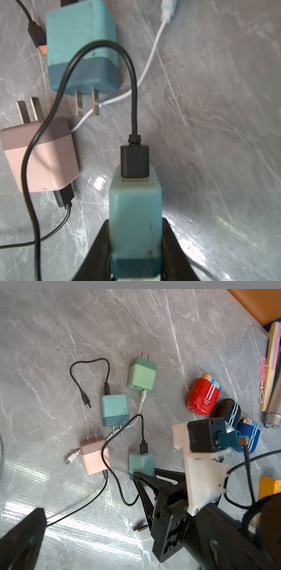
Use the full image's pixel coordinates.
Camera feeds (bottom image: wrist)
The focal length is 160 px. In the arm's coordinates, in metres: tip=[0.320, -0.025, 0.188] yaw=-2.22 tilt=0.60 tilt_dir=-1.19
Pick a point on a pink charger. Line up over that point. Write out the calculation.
Pink charger: at (95, 456)
Going straight down, the gripper lands at: (90, 467)
Error right in the picture ≈ 0.006 m
Error up in the picture ≈ 0.013 m
Picture right, in the arm's axes = (cos(yaw), sin(yaw)) = (cos(-2.22), sin(-2.22)) = (-0.605, -0.797)
Picture up, in the arm's axes = (-sin(yaw), cos(yaw)) = (0.797, -0.605)
Move = error right × picture right + error up × picture up = 0.006 × (-0.605, -0.797) + 0.013 × (0.797, -0.605) = (0.007, -0.013) m
Target = tip + move = (0.320, -0.025) + (0.007, -0.013) = (0.327, -0.038) m
Length of the move = √(0.007² + (-0.013)²) = 0.015 m
Already lined up (within 0.02 m)? 0.015 < 0.02, so yes
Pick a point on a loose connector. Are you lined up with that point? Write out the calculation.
Loose connector: at (139, 529)
Going straight down, the gripper lands at: (90, 467)
Error right in the picture ≈ 0.092 m
Error up in the picture ≈ -0.116 m
Picture right, in the arm's axes = (cos(yaw), sin(yaw)) = (cos(-2.22), sin(-2.22)) = (-0.605, -0.797)
Picture up, in the arm's axes = (-sin(yaw), cos(yaw)) = (0.797, -0.605)
Move = error right × picture right + error up × picture up = 0.092 × (-0.605, -0.797) + (-0.116) × (0.797, -0.605) = (-0.148, -0.003) m
Target = tip + move = (0.320, -0.025) + (-0.148, -0.003) = (0.172, -0.028) m
Length of the move = √((-0.148)² + (-0.003)²) = 0.148 m
Lined up (within 0.02 m)? 0.148 ≥ 0.02, so no
